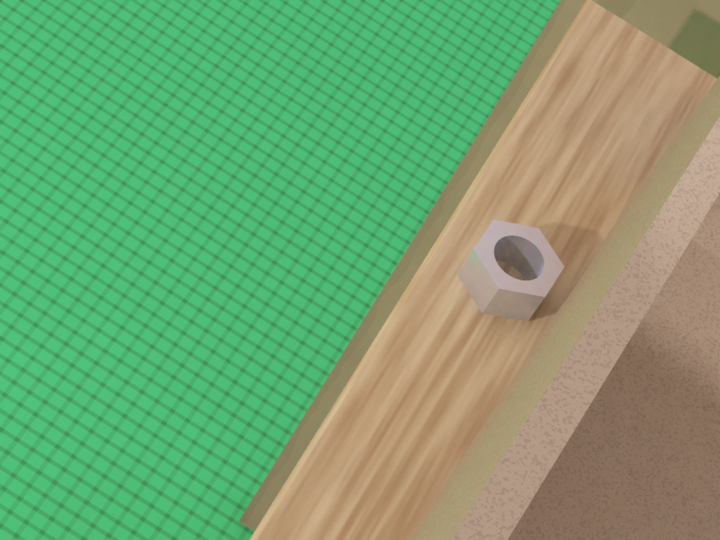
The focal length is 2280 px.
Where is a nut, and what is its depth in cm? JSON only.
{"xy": [521, 256], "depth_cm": 87.0}
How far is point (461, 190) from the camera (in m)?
1.201
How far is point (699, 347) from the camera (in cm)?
88.0
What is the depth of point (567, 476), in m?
0.823
